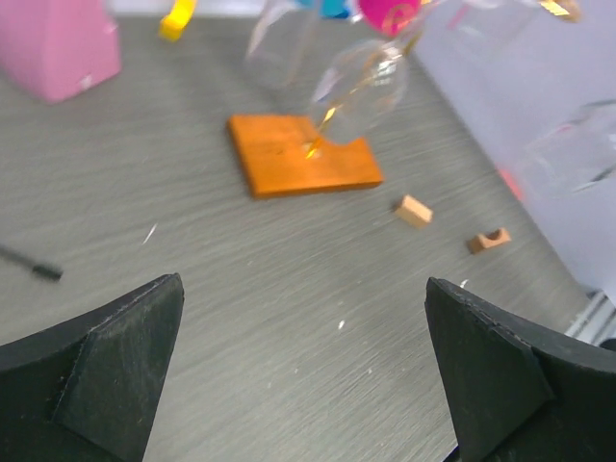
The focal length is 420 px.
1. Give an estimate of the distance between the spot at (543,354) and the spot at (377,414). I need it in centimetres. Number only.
43.1
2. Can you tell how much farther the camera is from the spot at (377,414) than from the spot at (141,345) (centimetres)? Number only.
35.3
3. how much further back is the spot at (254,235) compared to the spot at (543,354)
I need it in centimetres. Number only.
42.6
